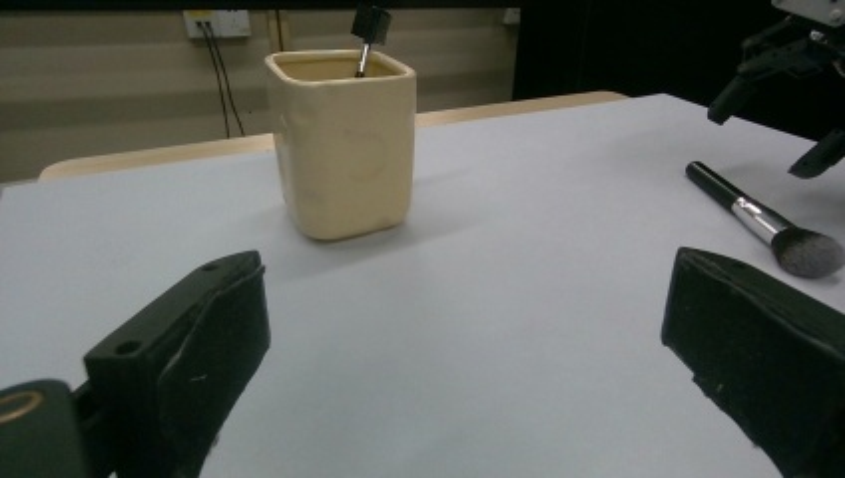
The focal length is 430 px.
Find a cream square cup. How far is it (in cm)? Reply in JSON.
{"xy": [341, 114], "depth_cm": 24.7}
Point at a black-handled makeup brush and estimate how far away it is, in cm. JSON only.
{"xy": [808, 253], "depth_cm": 28.7}
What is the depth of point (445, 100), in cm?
179.5
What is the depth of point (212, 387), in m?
0.071
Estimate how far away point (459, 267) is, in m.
0.283
